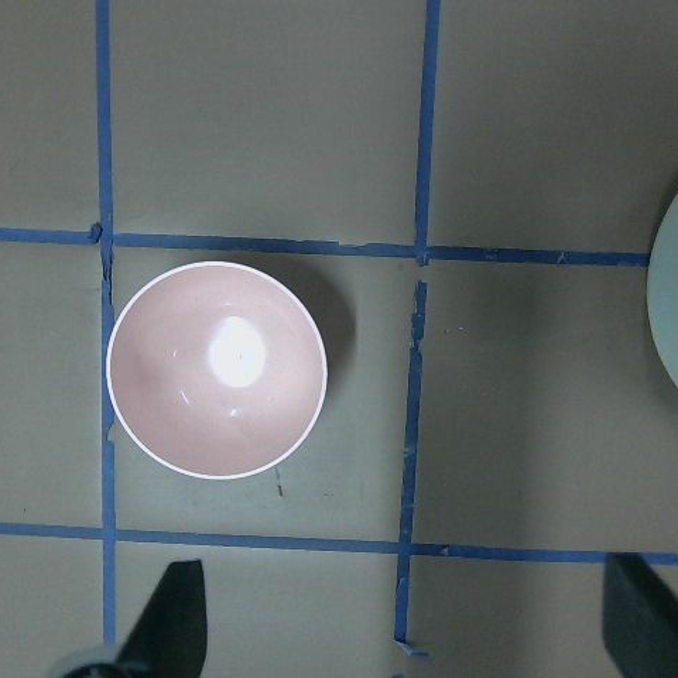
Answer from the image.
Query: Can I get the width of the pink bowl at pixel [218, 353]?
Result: 6.0in
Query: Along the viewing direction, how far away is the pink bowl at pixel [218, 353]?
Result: 19.9in
